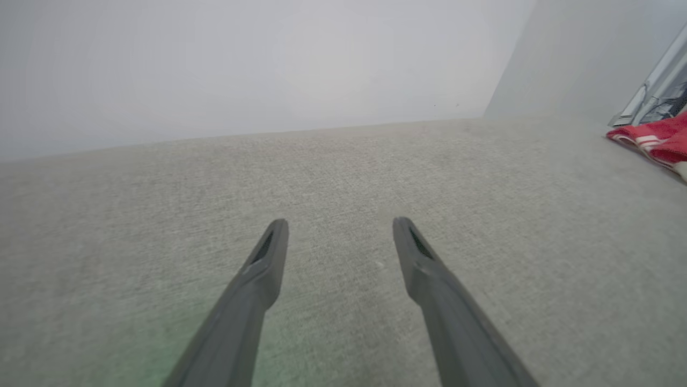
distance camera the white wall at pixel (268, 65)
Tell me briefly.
Close to 37.3 cm.
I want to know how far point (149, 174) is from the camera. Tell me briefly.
Estimated at 19.2 cm.
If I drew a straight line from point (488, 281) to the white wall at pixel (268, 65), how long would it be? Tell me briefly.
Approximately 37.0 cm.
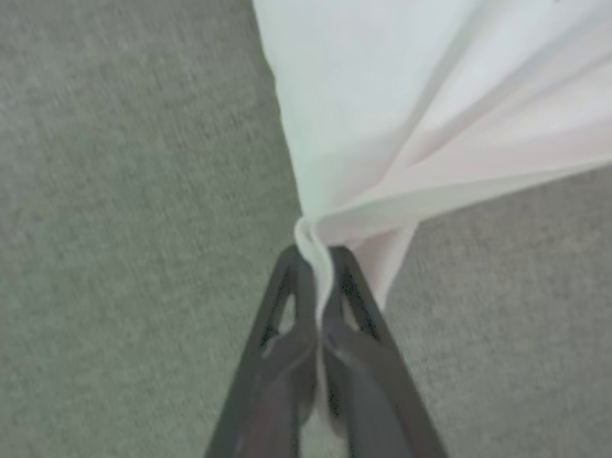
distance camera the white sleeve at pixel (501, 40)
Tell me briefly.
Close to 10.5 cm.
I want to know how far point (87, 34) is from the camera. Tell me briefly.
Estimated at 11.2 cm.
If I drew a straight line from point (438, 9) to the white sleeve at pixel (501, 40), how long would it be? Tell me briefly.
Approximately 1.4 cm.
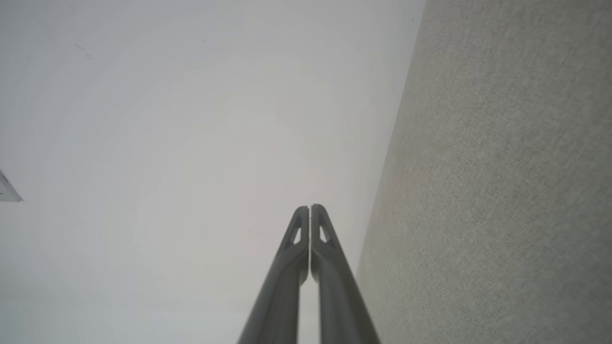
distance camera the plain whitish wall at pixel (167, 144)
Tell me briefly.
Close to 53.9 cm.
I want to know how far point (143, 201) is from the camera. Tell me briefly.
Estimated at 60.1 cm.
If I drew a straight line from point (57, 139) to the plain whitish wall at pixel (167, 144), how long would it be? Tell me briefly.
Approximately 26.1 cm.
